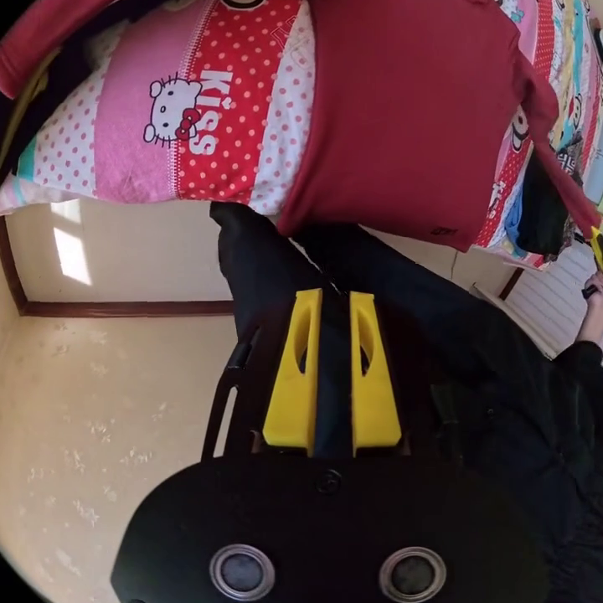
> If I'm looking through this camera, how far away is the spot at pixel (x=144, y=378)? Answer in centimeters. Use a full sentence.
From the viewpoint of this photo, the spot at pixel (x=144, y=378) is 75 centimeters away.
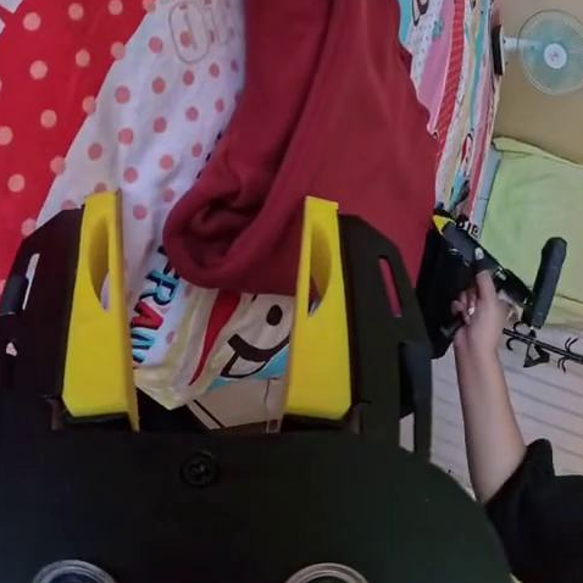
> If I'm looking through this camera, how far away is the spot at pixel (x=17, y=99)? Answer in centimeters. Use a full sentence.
From the viewpoint of this photo, the spot at pixel (x=17, y=99) is 9 centimeters away.
